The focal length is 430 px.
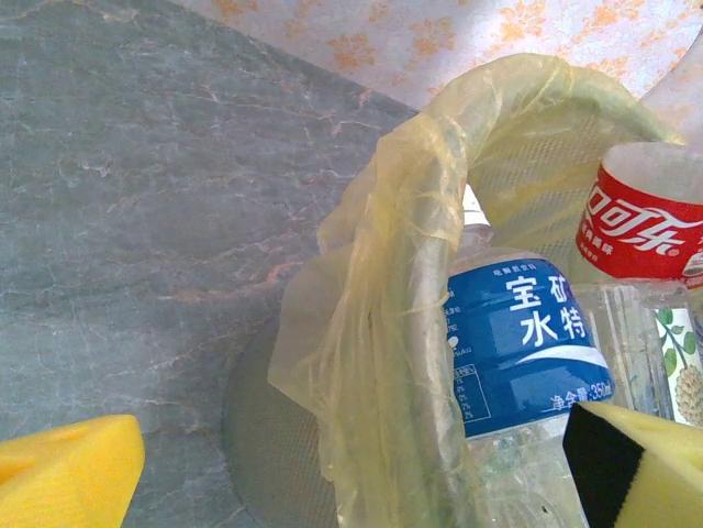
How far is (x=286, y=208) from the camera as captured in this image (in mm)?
427

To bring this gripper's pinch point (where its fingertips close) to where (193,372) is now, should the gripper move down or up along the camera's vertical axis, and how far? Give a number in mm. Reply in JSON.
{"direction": "down", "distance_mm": 49}

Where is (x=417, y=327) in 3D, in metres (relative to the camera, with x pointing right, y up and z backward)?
(0.017, -0.015, -0.104)

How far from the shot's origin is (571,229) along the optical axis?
9.07 inches

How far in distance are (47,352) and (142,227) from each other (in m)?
0.115

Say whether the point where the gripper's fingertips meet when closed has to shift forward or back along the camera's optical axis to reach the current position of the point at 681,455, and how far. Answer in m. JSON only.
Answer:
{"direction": "back", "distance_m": 0.027}

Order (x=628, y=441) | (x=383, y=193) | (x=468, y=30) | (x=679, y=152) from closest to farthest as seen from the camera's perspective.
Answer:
1. (x=628, y=441)
2. (x=383, y=193)
3. (x=679, y=152)
4. (x=468, y=30)

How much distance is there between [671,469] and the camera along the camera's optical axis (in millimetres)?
63

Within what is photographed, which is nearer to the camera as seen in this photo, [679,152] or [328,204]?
[679,152]

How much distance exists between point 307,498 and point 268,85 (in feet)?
1.328

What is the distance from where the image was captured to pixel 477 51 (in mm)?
499

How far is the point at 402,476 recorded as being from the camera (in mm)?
98

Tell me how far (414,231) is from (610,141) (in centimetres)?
15.2

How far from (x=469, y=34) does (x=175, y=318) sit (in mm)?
428

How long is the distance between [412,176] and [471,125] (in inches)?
1.14

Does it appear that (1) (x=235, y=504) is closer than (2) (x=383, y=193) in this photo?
No

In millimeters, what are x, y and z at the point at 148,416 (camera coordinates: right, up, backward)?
(-143, -109, -310)

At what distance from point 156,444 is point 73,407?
0.201ft

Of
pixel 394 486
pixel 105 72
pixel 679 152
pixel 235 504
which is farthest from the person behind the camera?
pixel 105 72

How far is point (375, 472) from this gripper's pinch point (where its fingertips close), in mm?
28

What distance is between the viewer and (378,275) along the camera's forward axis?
0.119 m

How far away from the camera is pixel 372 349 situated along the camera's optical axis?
0.115 m

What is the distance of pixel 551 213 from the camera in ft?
0.778

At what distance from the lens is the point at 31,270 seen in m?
0.305

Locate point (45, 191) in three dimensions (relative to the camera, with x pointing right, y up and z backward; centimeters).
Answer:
(-22.9, 5.6, -32.6)

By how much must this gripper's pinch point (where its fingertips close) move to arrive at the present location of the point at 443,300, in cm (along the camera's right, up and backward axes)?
(2.3, 2.6, -1.4)
